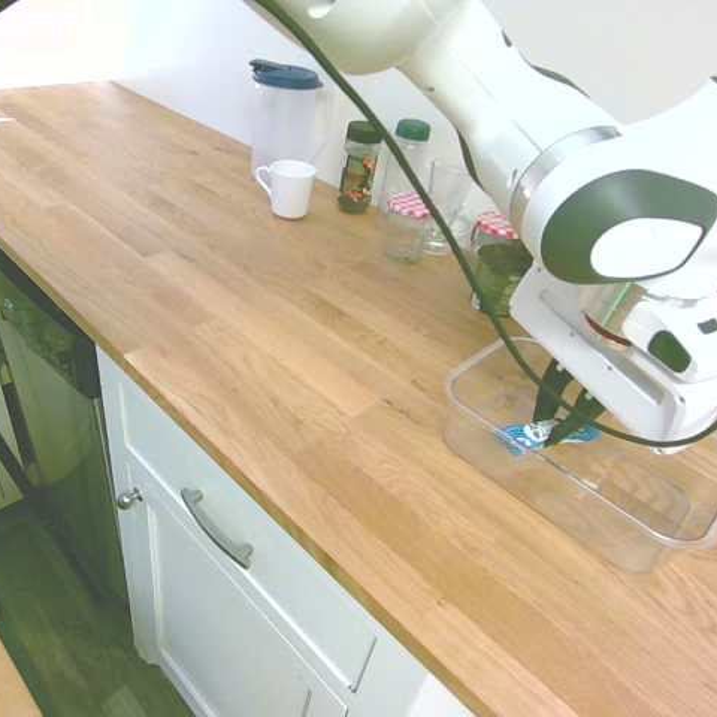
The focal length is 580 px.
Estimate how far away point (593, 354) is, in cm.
50.3
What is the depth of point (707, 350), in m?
0.413
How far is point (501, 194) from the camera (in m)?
0.420
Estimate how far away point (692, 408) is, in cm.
42.7
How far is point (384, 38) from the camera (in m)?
0.256
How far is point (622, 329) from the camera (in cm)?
44.7
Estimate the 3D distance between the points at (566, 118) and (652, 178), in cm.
7.6
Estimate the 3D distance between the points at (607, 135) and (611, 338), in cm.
17.6
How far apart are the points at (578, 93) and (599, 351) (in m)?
0.209
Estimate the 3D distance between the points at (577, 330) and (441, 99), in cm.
24.1
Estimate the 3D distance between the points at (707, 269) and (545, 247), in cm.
12.9
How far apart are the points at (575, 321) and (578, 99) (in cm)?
19.3
